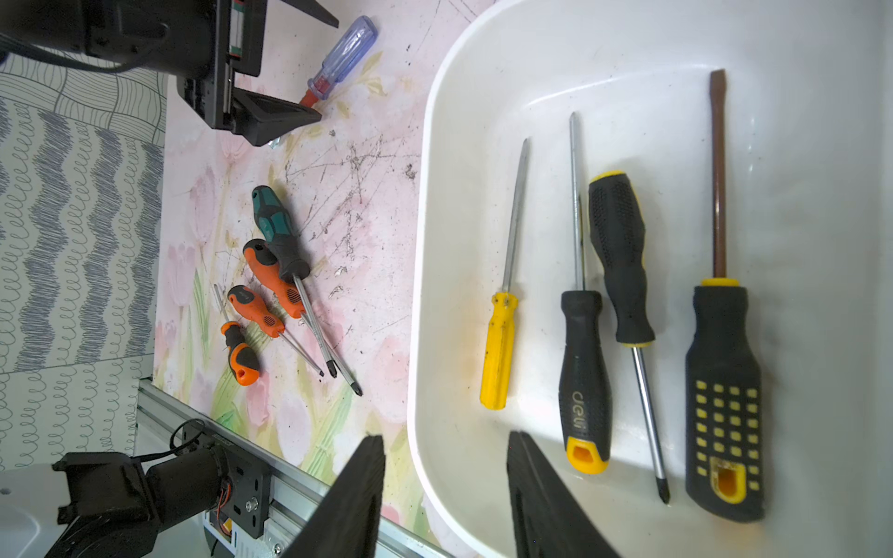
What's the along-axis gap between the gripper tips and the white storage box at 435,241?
102 mm
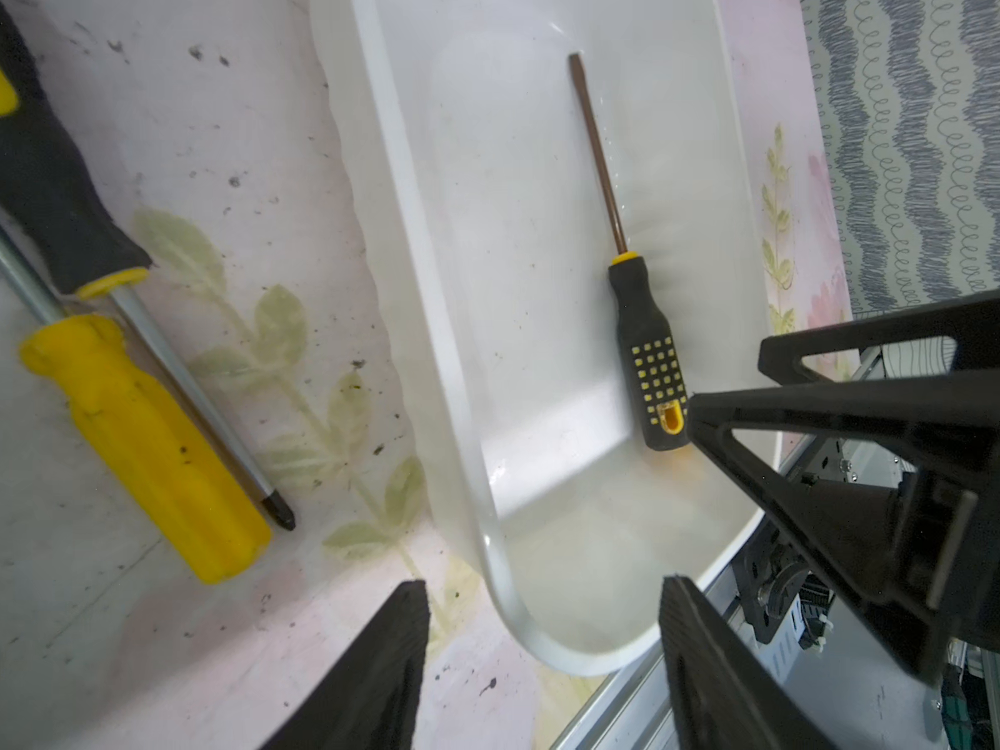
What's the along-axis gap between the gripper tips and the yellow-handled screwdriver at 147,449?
18 mm
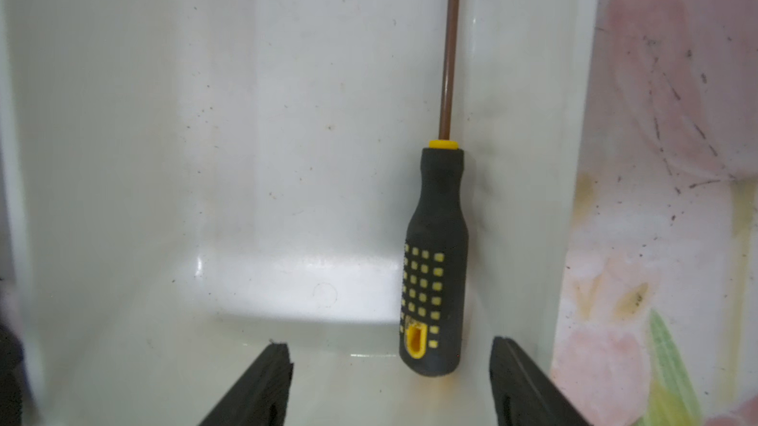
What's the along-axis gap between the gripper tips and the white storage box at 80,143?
35 mm
